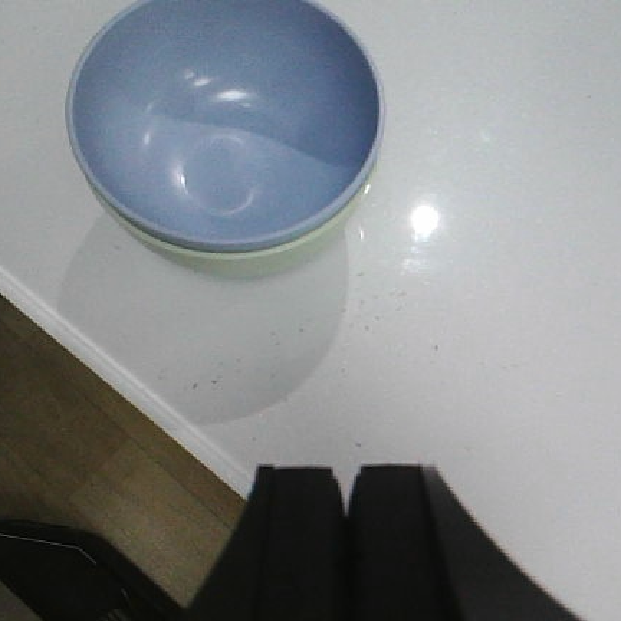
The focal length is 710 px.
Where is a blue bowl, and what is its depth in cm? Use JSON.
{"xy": [224, 118], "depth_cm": 36.1}
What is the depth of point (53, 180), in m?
0.371
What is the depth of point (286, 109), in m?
0.360
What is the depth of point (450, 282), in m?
0.356
